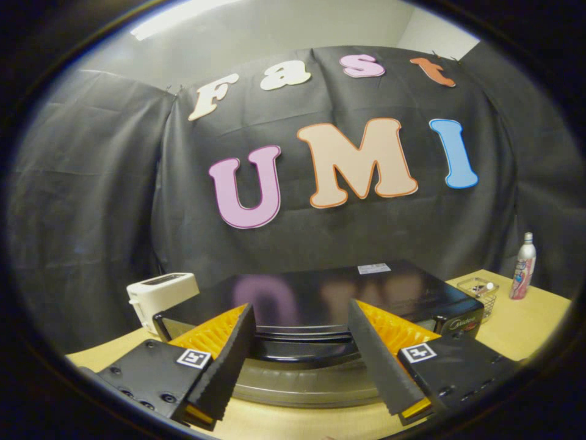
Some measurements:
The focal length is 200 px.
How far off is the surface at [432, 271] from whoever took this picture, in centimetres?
roughly 51.5 cm
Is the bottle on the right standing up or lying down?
Standing upright
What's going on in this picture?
A fisheye view shows two gripper fingers in front of a shiny black box-shaped appliance on a light wooden table, with colorful cutout letters on a black curtain behind it.
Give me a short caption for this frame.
Gripper facing a glossy black appliance
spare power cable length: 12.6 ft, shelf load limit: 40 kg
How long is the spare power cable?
The spare power cable is 12.6 ft long.
